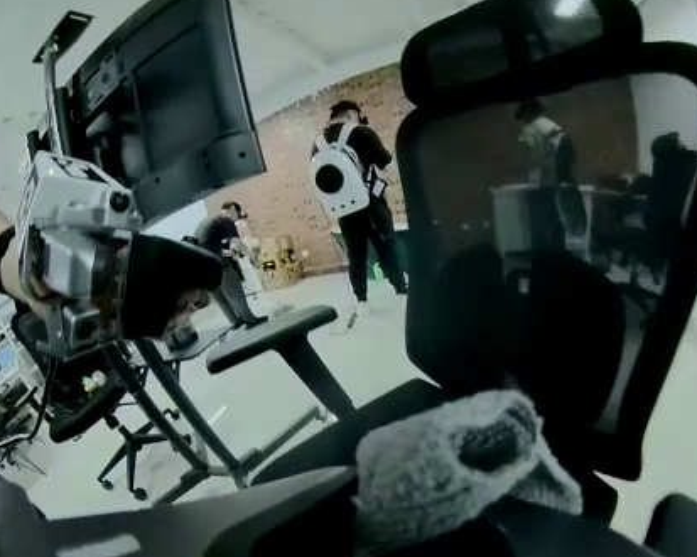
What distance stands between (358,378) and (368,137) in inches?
60.75

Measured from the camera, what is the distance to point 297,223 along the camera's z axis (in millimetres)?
3917

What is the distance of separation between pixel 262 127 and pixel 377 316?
3.35 meters

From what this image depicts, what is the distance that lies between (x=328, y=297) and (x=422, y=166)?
253.0cm

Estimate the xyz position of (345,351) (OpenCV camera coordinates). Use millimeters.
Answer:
(-27, 496, 1683)

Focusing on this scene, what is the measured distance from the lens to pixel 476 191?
378 millimetres

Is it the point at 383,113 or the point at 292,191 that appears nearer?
the point at 383,113

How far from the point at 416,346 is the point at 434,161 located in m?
0.36

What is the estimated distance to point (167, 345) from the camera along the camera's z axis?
765mm

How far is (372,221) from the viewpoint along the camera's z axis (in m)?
1.89

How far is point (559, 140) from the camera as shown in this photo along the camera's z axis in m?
0.28

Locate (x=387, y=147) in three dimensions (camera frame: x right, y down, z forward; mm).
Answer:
(450, -1636, 3105)

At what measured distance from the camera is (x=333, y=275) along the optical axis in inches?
151.41

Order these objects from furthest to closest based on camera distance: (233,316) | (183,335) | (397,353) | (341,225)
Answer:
(233,316)
(341,225)
(397,353)
(183,335)

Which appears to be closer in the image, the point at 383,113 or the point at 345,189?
the point at 345,189

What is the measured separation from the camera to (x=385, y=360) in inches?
58.20

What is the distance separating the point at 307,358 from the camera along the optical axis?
447 mm

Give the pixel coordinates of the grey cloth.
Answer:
(454,453)
